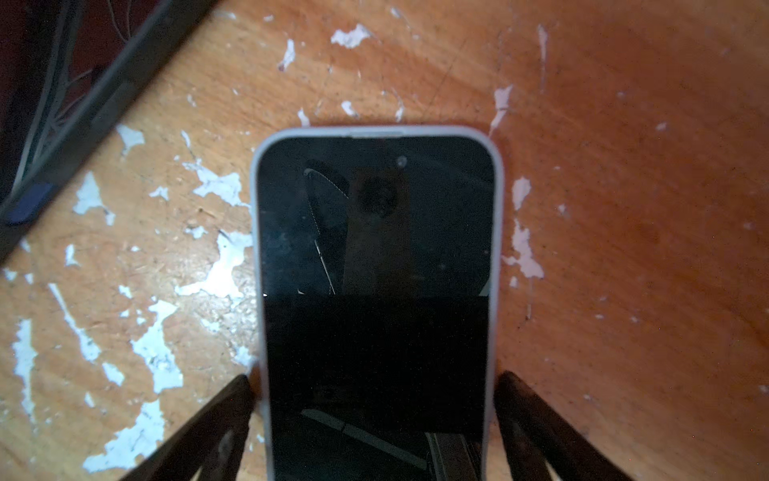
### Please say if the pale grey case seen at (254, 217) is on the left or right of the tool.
I'd say left.

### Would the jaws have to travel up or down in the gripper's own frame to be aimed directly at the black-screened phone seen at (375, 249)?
For pointing at the black-screened phone seen at (375, 249), the required vertical shift in gripper coordinates is up.

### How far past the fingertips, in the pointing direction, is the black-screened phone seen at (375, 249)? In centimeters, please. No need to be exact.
The black-screened phone seen at (375, 249) is 1 cm ahead.

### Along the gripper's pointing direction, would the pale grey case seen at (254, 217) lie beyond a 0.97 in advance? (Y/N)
N

